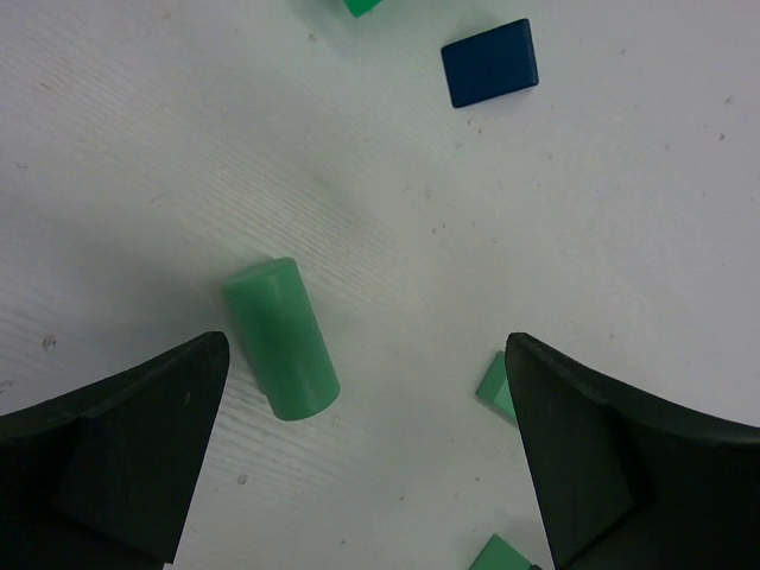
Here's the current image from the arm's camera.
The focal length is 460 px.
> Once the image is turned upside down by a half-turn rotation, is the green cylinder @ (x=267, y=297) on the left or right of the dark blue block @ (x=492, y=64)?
right
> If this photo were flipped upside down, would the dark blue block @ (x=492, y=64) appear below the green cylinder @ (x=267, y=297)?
yes
